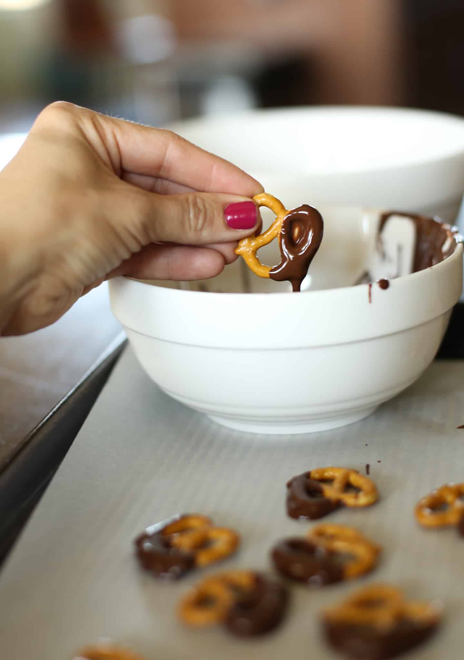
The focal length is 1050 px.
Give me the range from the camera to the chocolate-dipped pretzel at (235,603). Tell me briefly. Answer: Maybe 44 cm.
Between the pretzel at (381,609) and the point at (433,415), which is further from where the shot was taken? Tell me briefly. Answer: Farther: the point at (433,415)
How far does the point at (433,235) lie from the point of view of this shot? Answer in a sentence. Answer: I'd estimate 64 cm.
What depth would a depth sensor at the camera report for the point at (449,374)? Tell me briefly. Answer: Roughly 65 cm from the viewpoint.
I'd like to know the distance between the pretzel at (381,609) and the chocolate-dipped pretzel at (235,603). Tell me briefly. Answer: Just about 6 cm.
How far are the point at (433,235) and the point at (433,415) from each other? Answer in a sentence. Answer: That's roughly 12 cm.
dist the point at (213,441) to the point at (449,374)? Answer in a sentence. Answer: I'd say 16 cm.
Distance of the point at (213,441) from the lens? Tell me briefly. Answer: 58 cm from the camera.
